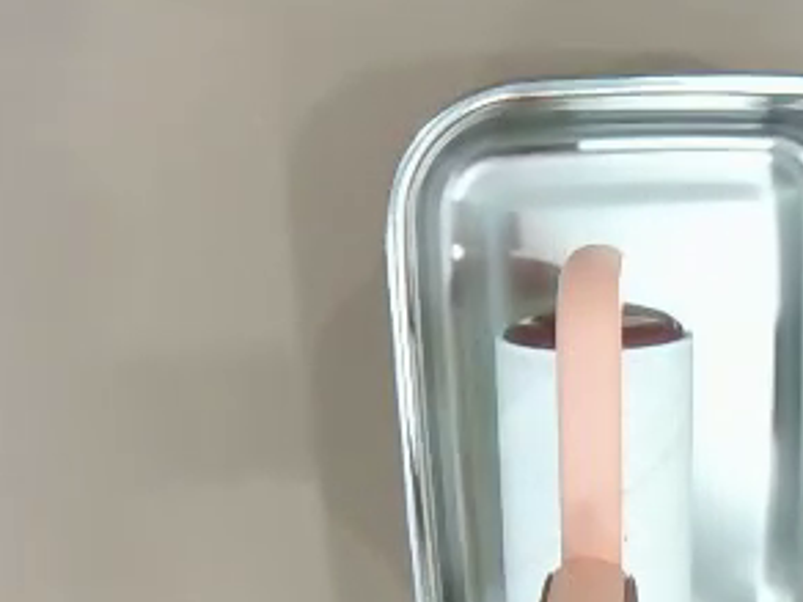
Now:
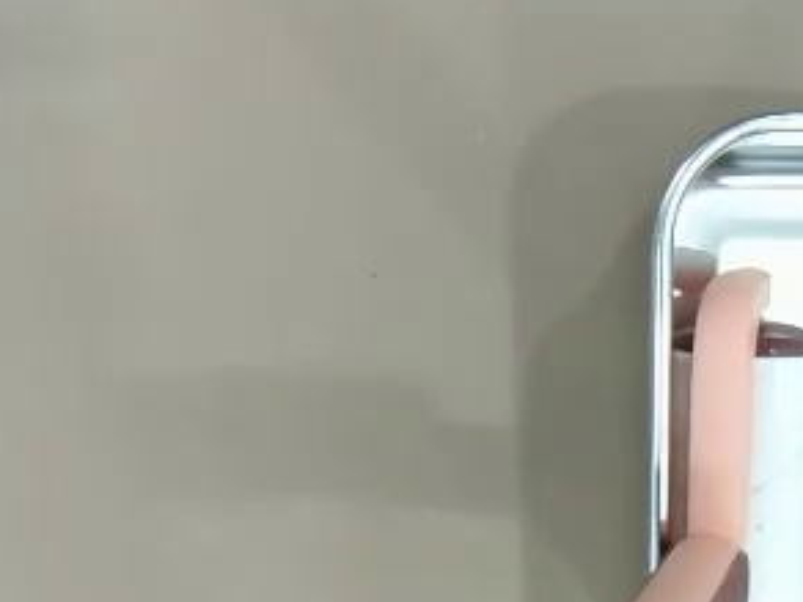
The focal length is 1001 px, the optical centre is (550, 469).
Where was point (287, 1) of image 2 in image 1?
[74, 0]
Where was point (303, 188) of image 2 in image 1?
[96, 184]
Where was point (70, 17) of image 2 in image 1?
out of view
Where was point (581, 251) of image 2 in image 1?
[368, 230]
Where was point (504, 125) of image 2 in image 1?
[285, 107]
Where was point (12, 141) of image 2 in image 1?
out of view
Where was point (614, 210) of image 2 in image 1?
hidden
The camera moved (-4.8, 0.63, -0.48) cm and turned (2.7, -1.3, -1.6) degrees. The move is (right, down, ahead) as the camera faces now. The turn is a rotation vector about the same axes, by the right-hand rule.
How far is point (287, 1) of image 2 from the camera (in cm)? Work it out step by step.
Same point in image 1: (74, 0)
Lens distortion: too large to triangulate
Depth by eye: about 23.7 cm
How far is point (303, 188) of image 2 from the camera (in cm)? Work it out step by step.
Same point in image 1: (96, 184)
Lens distortion: too large to triangulate
Depth by eye: about 24.9 cm
